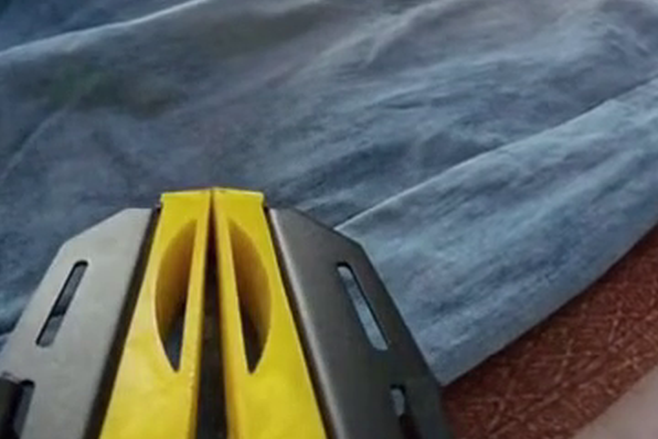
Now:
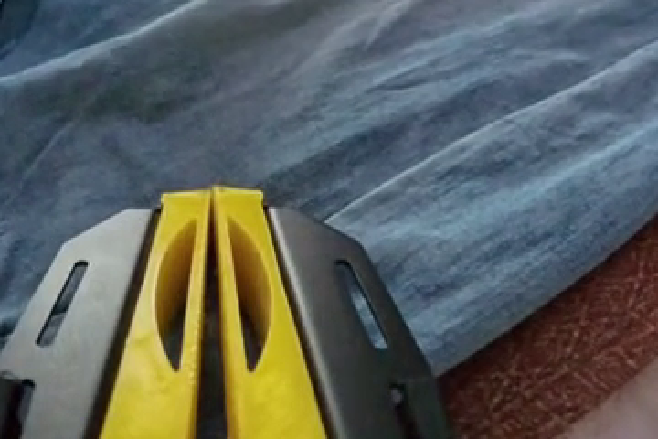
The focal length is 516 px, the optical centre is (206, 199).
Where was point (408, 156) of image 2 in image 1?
[409, 175]
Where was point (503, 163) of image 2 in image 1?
[499, 184]
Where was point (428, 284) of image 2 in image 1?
[434, 301]
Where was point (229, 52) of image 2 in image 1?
[229, 56]
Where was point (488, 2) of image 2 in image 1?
[480, 37]
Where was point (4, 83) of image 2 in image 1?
out of view
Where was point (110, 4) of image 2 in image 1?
out of view
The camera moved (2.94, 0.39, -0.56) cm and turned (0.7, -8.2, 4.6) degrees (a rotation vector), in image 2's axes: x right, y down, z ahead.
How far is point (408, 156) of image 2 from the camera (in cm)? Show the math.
In image 1: (409, 175)
Lens distortion: too large to triangulate
Depth by eye ≈ 18.8 cm
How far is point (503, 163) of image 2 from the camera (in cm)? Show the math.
In image 1: (499, 184)
Lens distortion: too large to triangulate
Depth by eye ≈ 17.2 cm
